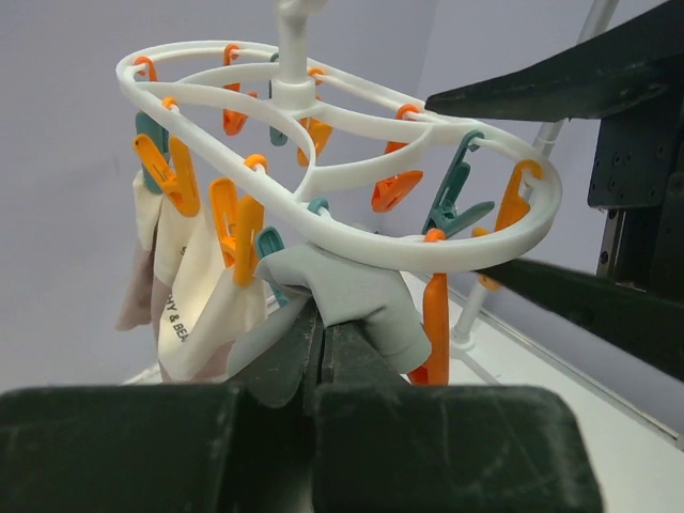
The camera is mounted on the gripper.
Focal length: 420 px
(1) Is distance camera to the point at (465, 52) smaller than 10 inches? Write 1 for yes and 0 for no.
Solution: 0
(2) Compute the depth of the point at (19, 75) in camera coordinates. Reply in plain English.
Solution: Its depth is about 12.9 inches.
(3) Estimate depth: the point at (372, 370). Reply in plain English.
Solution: The point at (372, 370) sits about 3.3 inches away.
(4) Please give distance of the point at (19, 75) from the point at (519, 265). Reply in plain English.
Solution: Straight line: 15.5 inches.
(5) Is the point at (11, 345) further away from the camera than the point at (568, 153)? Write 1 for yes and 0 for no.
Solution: 0
